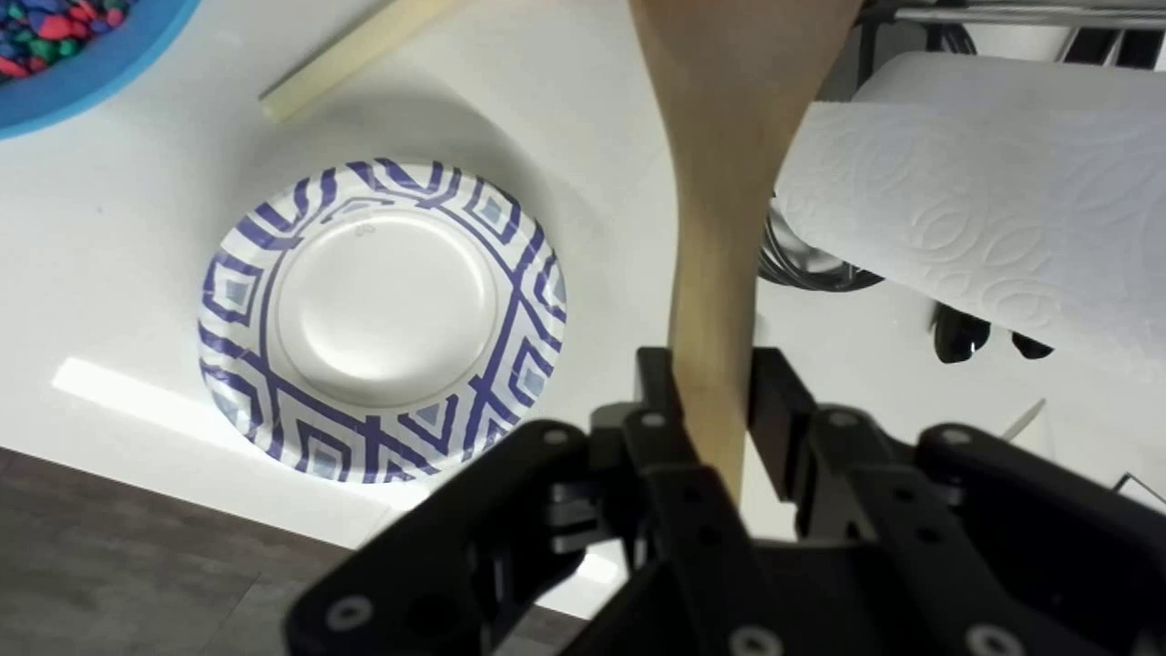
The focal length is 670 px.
Width-wise, the purple-patterned paper plate comes in at 14.9 centimeters.
The purple-patterned paper plate is at a depth of 31.6 centimeters.
The scene depth at the wooden cooking stick is 16.0 centimeters.
